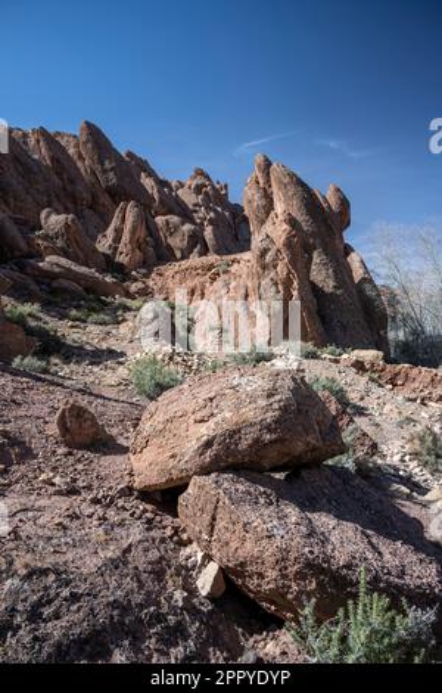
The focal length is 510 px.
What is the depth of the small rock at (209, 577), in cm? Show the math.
Opposite edges: (210, 561), (210, 599)
Actual size ≈ 23.9 cm
Apparent size = 599 - 561 = 38 px
Distance from the camera = focal length * actual size / apparent size = 510 * 23.9 / 38 = 320.8 cm
